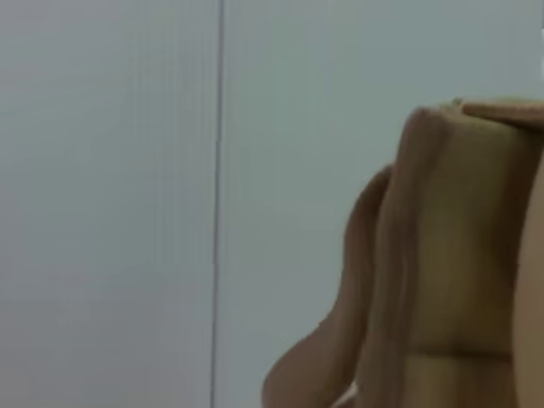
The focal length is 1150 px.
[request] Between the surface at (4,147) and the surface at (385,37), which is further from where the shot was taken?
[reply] the surface at (385,37)
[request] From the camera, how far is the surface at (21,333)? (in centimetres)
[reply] about 60.7 cm
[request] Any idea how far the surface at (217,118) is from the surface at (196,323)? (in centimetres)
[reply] about 12.6 cm
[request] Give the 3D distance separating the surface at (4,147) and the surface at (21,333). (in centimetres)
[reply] about 10.0 cm
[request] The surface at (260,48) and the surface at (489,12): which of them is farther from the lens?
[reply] the surface at (489,12)
